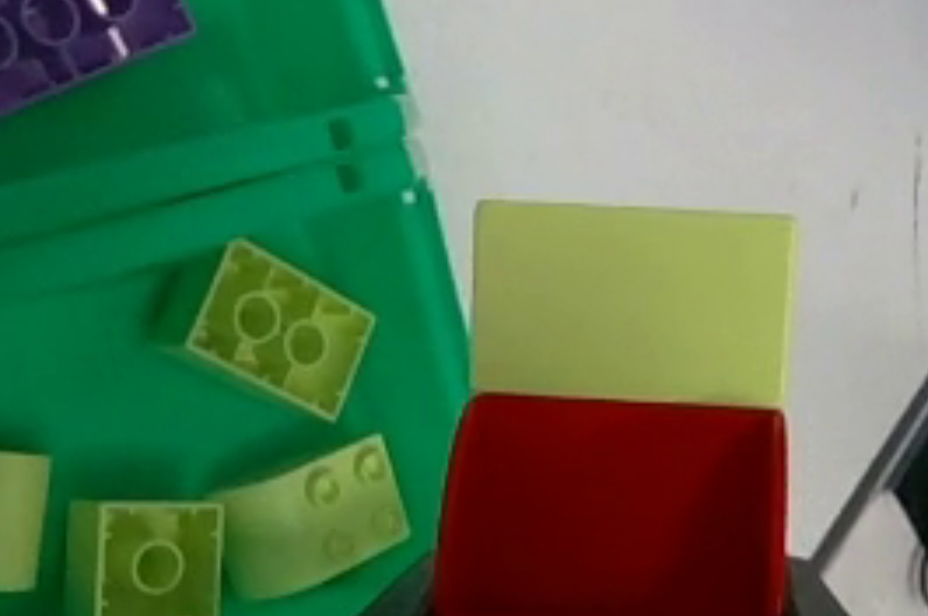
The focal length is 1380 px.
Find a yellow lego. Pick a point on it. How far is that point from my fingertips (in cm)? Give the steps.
Where the fingertips would meet: at (613, 574), depth ~ 14.9 cm
Yellow lego: at (628, 306), depth ~ 13.1 cm
Forward = object depth - fingertip depth = 13.1 - 14.9 = -1.8 cm
Right of the fingertips ~ 0.2 cm
Down from the fingertips ~ -2.8 cm
Straight-line distance = sqrt(forward**2 + right**2 + down**2) = sqrt((-1.8)**2 + 0.2**2 + (-2.8)**2) = 3.3 cm
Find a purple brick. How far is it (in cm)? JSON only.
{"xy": [8, 33], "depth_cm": 30.0}
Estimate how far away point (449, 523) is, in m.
0.126
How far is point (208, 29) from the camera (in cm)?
35.9
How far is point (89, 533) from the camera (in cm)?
32.1
